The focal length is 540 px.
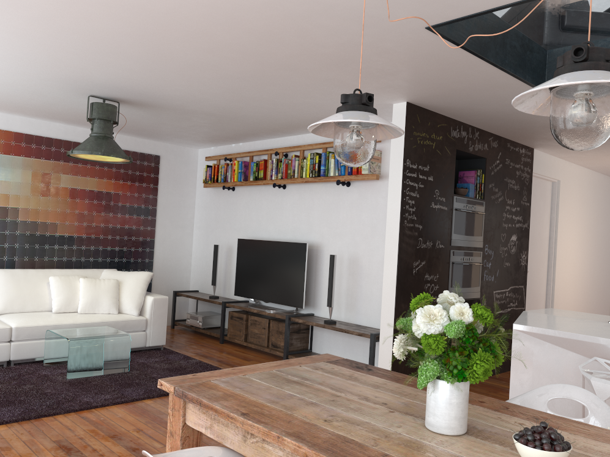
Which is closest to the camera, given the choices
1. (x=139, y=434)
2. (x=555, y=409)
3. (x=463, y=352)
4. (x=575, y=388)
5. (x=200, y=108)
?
(x=463, y=352)

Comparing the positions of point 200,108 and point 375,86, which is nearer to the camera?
point 375,86

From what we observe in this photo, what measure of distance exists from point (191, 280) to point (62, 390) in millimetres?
3533

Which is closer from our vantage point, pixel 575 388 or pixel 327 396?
pixel 327 396

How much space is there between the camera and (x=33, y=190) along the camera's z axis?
626cm

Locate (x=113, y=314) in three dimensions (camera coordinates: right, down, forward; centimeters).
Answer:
(-199, 90, 565)

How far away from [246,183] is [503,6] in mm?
4398

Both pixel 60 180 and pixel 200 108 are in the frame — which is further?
pixel 60 180

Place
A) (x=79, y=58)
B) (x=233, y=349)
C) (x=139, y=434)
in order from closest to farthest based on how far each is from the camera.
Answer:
(x=139, y=434)
(x=79, y=58)
(x=233, y=349)

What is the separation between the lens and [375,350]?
15.9 feet

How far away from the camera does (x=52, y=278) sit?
18.3ft

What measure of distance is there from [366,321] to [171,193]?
3532 mm

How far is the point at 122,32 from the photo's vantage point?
331cm

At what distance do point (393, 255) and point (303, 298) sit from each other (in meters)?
1.54

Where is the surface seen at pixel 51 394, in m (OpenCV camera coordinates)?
(-1.92, 1.26, 4.11)

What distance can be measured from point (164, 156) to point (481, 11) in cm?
546

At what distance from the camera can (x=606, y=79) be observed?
1.32 meters

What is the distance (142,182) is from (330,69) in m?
4.14

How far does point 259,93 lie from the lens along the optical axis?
14.8 feet

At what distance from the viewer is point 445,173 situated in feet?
16.2

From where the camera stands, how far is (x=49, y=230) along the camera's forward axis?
6390 millimetres

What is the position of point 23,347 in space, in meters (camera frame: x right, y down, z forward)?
(-2.54, 1.07, 4.89)

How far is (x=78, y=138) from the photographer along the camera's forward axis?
21.6 ft
